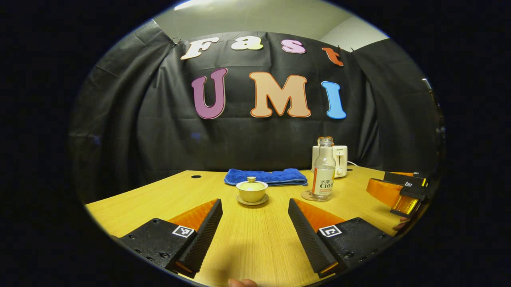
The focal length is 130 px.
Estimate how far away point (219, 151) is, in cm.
71.3
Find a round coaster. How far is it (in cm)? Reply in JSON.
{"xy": [309, 195], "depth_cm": 33.8}
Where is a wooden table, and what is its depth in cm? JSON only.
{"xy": [247, 239], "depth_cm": 16.5}
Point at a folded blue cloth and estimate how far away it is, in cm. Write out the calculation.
Location: (265, 176)
Edges: (224, 177), (305, 176)
Size in the image = sqrt((305 - 224)^2 + (177 - 176)^2) = 81 px
Real size ≈ 33.0 cm
Depth = focal length * real size / size in the image = 130 * 33.0 / 81 = 53.0 cm
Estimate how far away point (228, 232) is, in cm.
18.2
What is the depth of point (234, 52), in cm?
63.8
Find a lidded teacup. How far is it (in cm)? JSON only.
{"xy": [251, 191], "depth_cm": 29.8}
